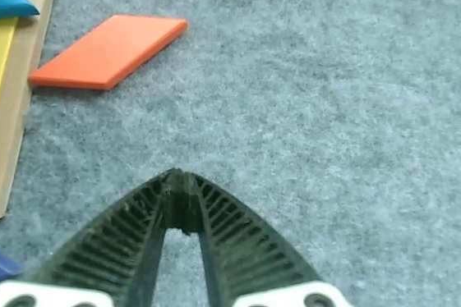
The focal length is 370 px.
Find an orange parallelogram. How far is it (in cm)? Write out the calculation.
Position in the image: (108, 51)
Endpoints: (93, 30), (126, 76)
Apparent size = √((126 − 93)² + (76 − 30)²) = 57 px
Real size ≈ 2.7 cm
Distance = focal length × real size ÷ apparent size = 370 × 2.7 ÷ 57 = 17.5 cm
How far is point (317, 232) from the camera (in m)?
0.158
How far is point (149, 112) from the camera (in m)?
0.170
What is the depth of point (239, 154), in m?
0.166
